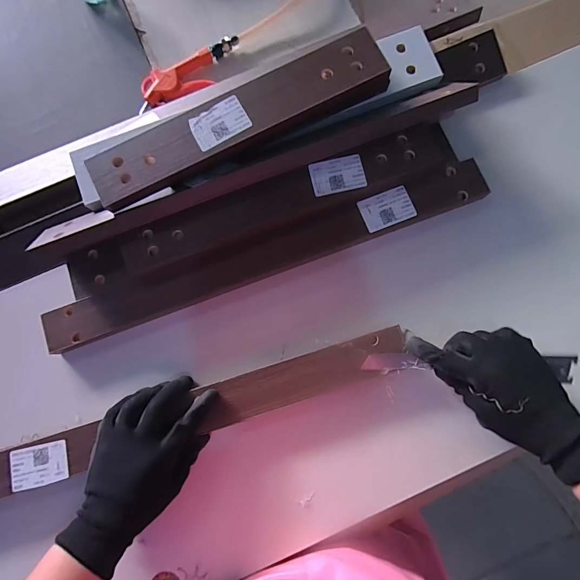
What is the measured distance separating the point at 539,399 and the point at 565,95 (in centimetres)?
39.7

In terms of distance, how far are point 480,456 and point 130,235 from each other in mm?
440

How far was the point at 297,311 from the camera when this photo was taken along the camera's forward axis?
1.235ft

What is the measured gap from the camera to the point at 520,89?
16.78 inches

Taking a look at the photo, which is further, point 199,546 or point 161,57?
point 161,57

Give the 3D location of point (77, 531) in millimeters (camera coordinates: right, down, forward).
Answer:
(-193, 219, 302)

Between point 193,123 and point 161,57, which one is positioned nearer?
point 193,123

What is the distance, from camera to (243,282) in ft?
1.253

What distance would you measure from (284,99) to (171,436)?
1.181 feet

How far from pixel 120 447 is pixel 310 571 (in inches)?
8.48

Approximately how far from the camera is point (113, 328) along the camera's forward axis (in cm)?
36.9

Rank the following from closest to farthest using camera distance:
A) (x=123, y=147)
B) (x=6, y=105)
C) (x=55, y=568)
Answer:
(x=55, y=568)
(x=123, y=147)
(x=6, y=105)

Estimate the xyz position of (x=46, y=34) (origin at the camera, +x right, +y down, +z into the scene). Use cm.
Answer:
(-44.8, -47.0, 61.4)

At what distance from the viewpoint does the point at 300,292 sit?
0.378 metres

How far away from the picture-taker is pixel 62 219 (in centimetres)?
38.8

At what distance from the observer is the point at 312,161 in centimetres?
37.6

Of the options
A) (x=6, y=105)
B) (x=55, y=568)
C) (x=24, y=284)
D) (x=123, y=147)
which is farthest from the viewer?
(x=6, y=105)

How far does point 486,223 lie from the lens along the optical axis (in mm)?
410

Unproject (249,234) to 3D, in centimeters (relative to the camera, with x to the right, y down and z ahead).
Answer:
(-4.6, -6.4, 37.8)

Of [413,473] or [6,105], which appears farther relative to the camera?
[6,105]

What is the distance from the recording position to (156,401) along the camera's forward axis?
13.02 inches

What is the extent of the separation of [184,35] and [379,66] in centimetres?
44.9

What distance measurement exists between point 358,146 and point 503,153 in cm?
19.9
